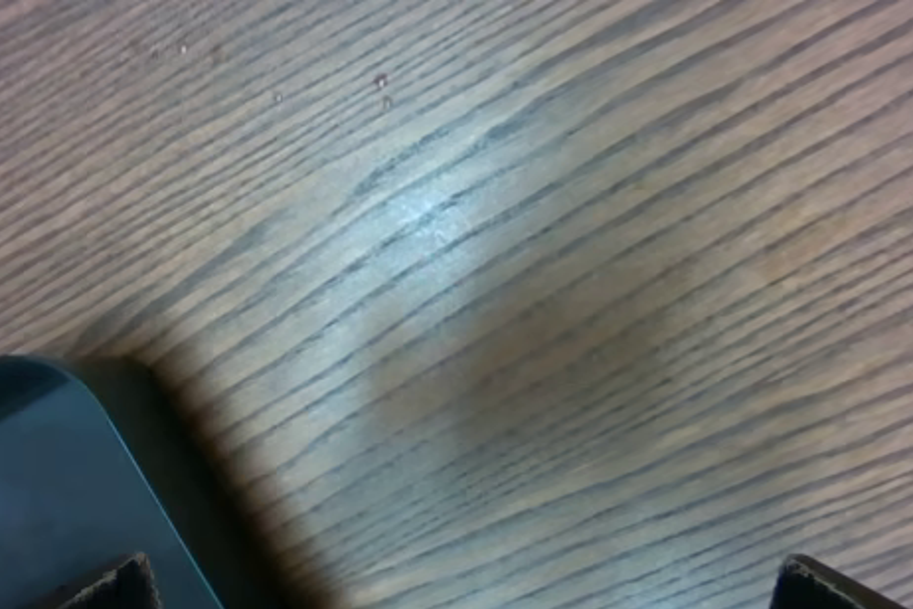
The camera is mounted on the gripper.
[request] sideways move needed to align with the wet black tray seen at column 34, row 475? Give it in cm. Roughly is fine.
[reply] 15 to the left
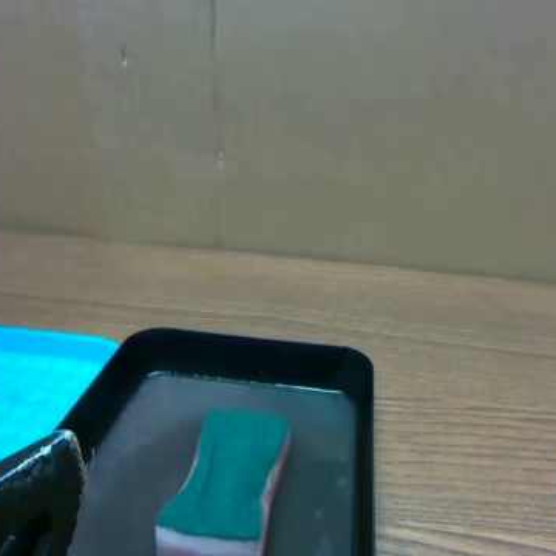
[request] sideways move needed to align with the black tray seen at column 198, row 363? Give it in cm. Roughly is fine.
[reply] 10 to the left
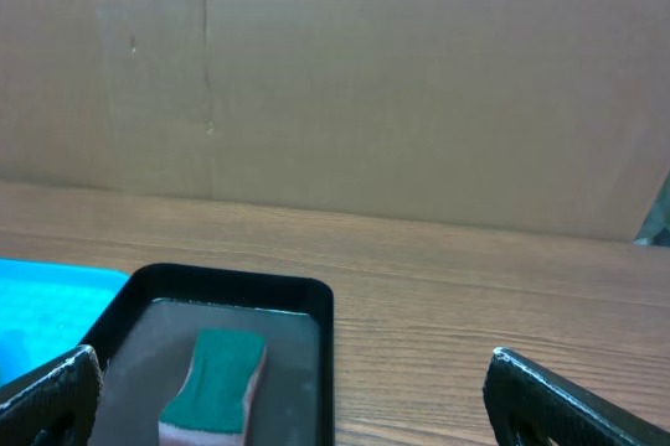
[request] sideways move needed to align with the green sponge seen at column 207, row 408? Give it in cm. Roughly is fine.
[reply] 5 to the left
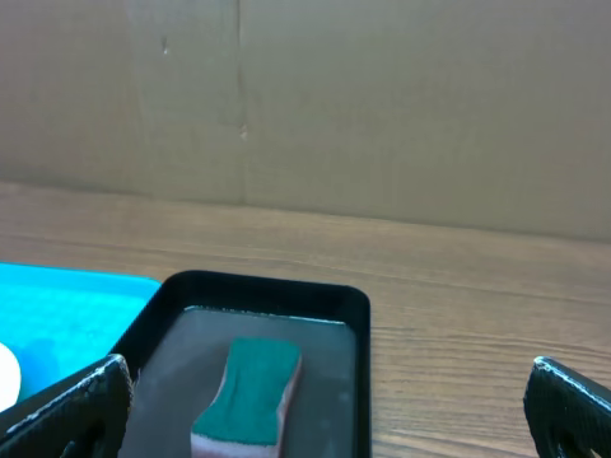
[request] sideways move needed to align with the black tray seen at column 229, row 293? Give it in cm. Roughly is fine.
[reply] 9 to the left
